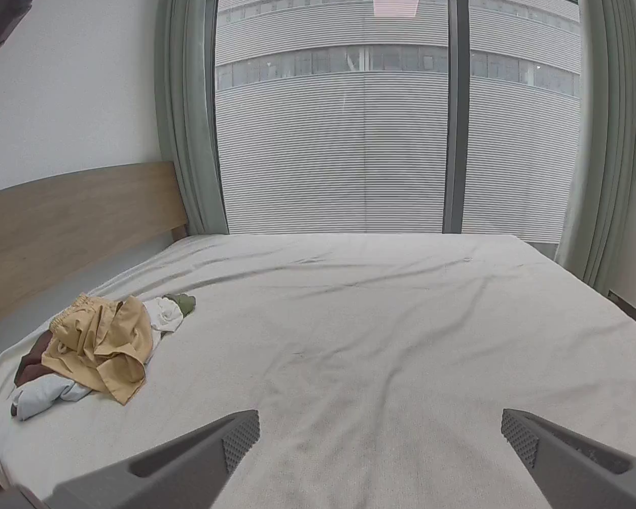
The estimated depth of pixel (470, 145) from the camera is 119.6 centimeters.
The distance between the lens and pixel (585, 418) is 22.1 centimeters.
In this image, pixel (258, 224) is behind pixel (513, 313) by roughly 113.1 centimeters.
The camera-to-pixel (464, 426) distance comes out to 29.1 centimeters.
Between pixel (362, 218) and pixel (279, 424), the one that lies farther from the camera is pixel (362, 218).
